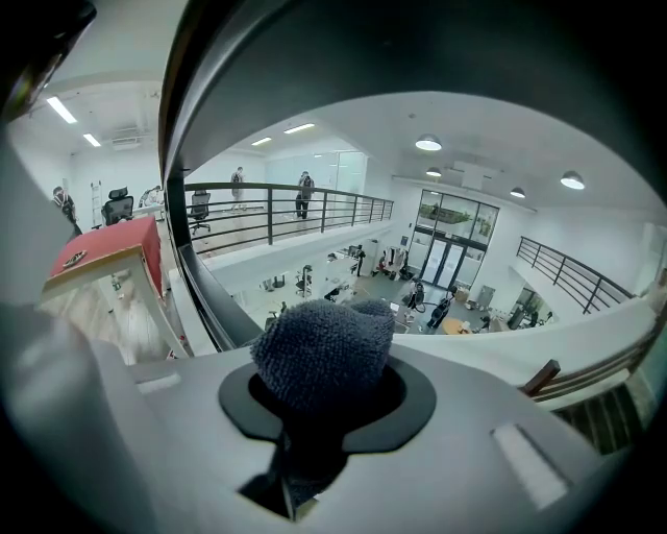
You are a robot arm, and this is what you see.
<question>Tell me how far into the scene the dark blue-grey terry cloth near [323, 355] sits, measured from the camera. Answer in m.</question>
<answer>0.102 m from the camera.</answer>
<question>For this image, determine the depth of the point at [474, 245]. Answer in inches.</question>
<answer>Estimated at 199.1 in.</answer>
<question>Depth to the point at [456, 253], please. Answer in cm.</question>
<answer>The point at [456, 253] sits about 553.9 cm away.</answer>
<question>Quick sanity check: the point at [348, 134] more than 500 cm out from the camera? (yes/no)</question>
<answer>no</answer>
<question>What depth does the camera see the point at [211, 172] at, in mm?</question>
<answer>It's about 4460 mm away.</answer>
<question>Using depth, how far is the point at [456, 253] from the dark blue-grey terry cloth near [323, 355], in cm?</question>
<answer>About 747.5 cm, straight-line.</answer>
